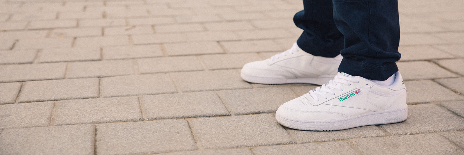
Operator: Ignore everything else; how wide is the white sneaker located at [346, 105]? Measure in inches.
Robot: 4.7
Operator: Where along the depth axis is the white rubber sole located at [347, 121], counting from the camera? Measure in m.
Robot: 1.161
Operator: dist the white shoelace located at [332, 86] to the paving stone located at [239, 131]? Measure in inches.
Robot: 9.0
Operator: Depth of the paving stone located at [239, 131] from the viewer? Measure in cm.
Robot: 113.6
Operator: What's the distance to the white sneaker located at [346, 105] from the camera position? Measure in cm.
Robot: 116.4
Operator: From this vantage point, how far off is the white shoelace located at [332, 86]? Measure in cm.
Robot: 117.9
